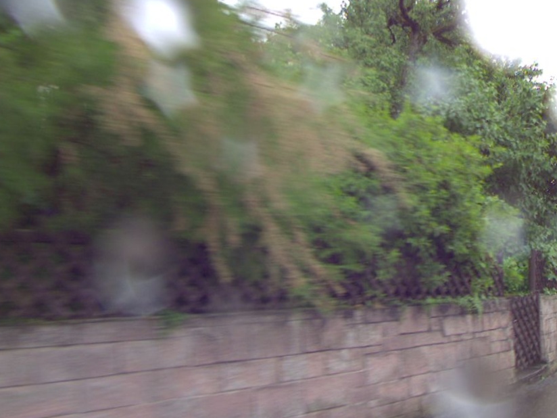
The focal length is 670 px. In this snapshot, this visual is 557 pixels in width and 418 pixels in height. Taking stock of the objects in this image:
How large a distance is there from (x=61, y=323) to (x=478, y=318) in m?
4.64

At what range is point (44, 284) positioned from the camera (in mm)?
3886

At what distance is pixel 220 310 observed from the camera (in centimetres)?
469

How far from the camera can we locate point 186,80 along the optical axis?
3.10m

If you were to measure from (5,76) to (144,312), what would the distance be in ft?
5.13

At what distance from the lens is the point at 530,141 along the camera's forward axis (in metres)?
9.44

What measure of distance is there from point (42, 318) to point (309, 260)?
203 centimetres

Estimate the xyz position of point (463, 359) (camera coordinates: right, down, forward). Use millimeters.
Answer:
(1876, 1464, 6623)

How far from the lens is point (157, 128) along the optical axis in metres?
2.92

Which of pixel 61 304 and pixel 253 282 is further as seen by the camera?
pixel 253 282

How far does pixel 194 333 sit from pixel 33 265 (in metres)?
1.10

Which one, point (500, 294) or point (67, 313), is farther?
point (500, 294)

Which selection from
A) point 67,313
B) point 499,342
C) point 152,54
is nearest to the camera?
point 152,54

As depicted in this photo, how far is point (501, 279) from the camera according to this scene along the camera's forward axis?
7634 mm

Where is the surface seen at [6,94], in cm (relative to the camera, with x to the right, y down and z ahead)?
(-128, -51, 330)

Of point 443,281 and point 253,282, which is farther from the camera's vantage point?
point 443,281

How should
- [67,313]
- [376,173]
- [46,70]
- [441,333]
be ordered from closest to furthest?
[46,70] < [67,313] < [376,173] < [441,333]

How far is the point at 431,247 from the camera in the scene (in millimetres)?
6317

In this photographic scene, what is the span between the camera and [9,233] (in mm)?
3797

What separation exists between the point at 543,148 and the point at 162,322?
7.77 m

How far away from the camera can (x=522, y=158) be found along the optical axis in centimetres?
938

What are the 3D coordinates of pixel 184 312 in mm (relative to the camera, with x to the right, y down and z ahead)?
(-600, 649, 4339)

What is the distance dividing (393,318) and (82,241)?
2876 millimetres
